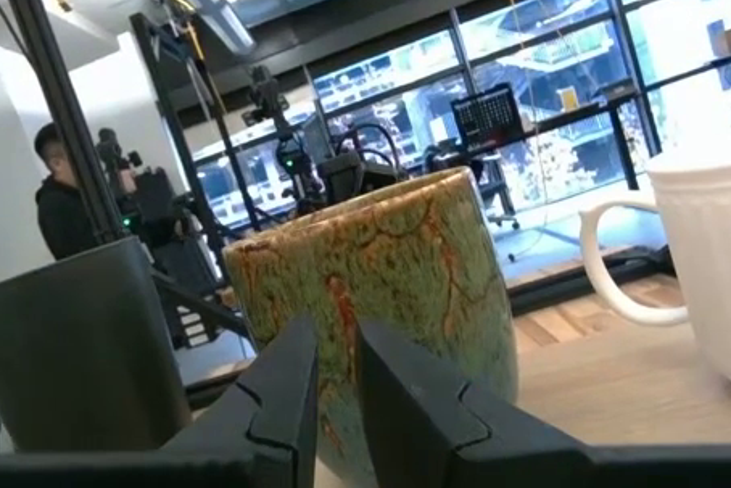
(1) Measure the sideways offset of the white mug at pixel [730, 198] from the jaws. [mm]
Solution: 129 millimeters to the right
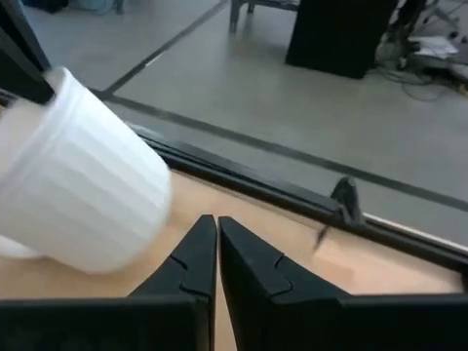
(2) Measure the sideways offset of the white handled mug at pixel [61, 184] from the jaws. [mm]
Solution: 70 millimeters to the left
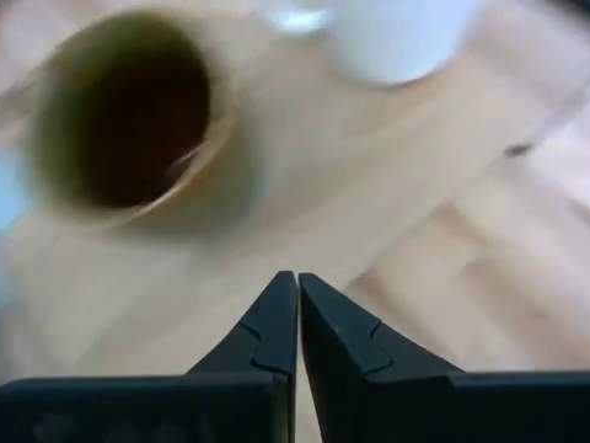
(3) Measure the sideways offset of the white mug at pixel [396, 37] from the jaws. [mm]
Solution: 56 millimeters to the right
